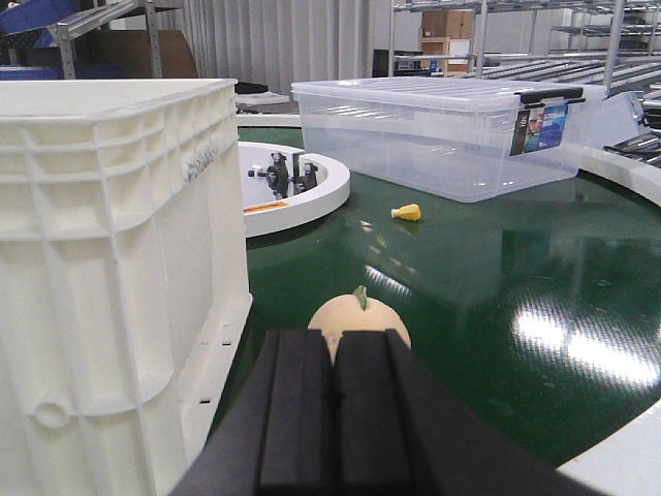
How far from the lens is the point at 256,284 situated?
57.2cm

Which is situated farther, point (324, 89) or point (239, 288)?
point (324, 89)

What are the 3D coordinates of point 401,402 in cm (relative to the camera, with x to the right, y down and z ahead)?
(1.2, 3.0, 9.0)

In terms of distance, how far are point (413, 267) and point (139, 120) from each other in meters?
0.437

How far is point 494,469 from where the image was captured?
0.069 metres

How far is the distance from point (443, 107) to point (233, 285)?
0.500m

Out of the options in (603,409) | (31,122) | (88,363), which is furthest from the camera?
(603,409)

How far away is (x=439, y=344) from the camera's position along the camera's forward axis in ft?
1.485

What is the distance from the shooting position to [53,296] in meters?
0.227

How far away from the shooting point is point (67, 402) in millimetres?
247

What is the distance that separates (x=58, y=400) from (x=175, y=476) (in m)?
0.079

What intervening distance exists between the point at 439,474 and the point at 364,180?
948 millimetres

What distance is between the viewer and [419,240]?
0.695m

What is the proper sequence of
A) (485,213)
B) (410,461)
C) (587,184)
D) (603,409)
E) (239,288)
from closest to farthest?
(410,461) < (603,409) < (239,288) < (485,213) < (587,184)

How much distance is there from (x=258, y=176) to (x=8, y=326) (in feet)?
3.249

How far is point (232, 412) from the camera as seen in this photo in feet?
0.281

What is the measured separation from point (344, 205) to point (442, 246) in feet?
0.747

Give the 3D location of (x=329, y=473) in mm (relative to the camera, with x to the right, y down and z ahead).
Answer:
(0, 35, 75)

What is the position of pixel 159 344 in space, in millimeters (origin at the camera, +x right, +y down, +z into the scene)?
(-89, 58, 264)

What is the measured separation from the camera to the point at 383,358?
10.3 cm

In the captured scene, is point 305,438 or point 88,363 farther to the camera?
point 88,363

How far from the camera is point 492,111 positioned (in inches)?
31.15

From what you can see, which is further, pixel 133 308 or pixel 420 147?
pixel 420 147
